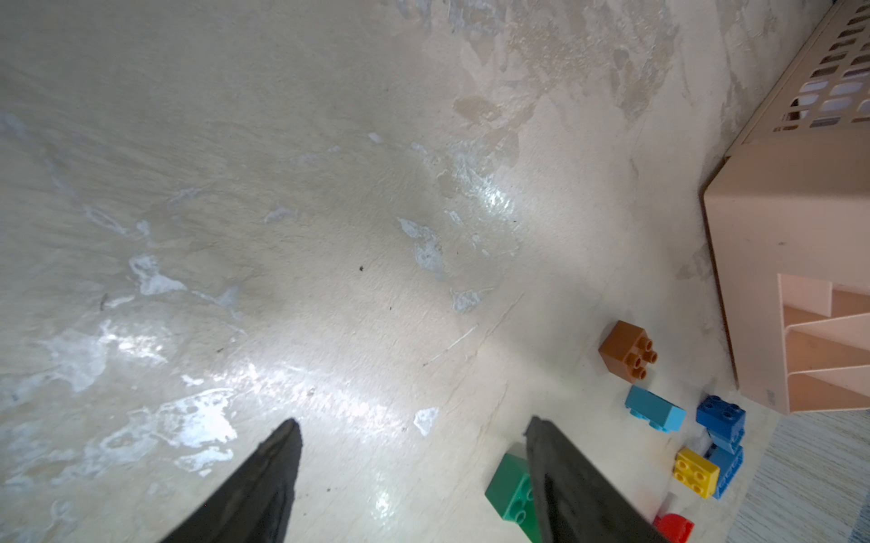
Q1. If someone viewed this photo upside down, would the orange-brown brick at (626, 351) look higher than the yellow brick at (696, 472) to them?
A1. no

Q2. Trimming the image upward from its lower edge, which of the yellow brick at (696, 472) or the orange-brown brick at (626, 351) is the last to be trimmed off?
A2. the orange-brown brick

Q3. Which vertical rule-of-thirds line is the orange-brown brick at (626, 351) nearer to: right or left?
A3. right

